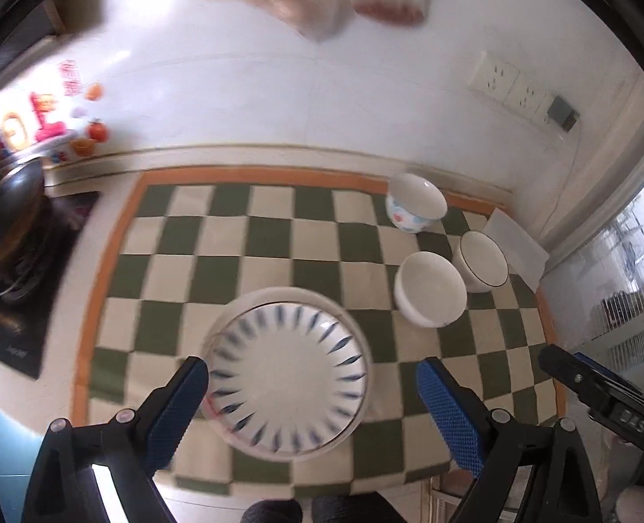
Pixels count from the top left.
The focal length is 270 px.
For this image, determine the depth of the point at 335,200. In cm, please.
~53.9 cm

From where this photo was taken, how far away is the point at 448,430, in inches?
~2.9 in

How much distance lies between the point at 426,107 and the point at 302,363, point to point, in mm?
~511 mm

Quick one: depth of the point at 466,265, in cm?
~43.9 cm

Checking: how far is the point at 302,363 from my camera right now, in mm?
~332 mm

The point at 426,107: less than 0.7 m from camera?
yes

